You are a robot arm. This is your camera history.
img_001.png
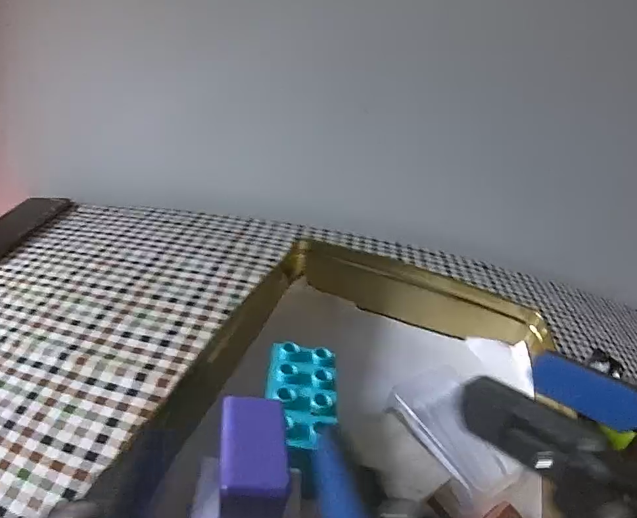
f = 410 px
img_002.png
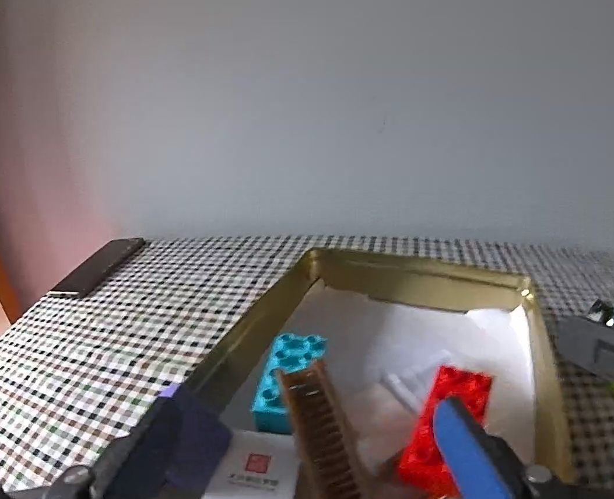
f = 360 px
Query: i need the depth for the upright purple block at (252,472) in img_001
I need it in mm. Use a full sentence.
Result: Seen from the camera, the upright purple block at (252,472) in img_001 lies at a depth of 91mm.
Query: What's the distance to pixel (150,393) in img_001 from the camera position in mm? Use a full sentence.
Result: The camera sees pixel (150,393) in img_001 at a depth of 189mm.
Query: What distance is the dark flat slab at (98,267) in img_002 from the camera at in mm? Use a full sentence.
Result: Along the camera's viewing axis, the dark flat slab at (98,267) in img_002 is 405mm out.
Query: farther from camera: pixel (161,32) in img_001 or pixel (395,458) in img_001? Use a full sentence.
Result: Of pixel (161,32) in img_001 and pixel (395,458) in img_001, the more distant from the viewpoint is pixel (161,32) in img_001.
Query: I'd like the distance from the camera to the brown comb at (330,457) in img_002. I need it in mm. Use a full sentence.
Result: As far as I can tell, the brown comb at (330,457) in img_002 is 127mm from the camera.
